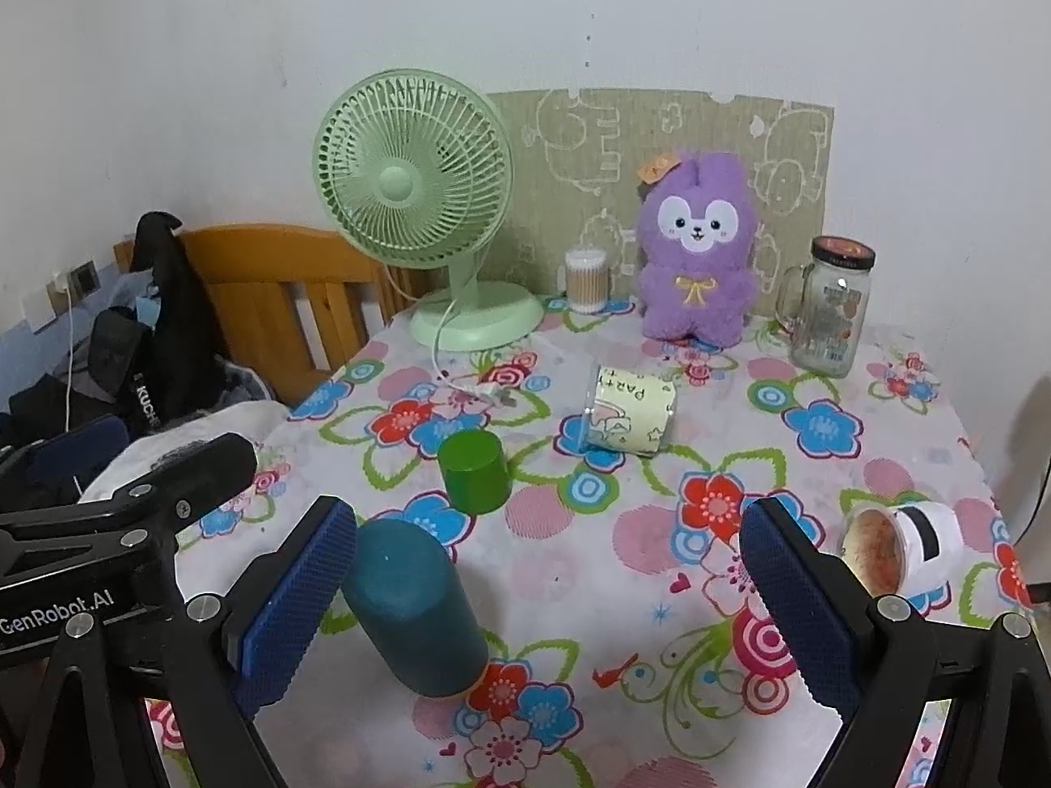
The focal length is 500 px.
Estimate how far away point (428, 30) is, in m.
0.543
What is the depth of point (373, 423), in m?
0.468
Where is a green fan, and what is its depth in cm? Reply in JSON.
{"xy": [413, 170], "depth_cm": 43.1}
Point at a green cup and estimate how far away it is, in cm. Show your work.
Pixel: (471, 459)
Edges: (463, 430), (486, 512)
Apparent size = √((486 − 463)² + (512 − 430)²) = 85 px
Actual size ≈ 6.5 cm
Distance = focal length × actual size / apparent size = 500 × 6.5 / 85 = 38.2 cm
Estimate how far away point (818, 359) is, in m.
0.477
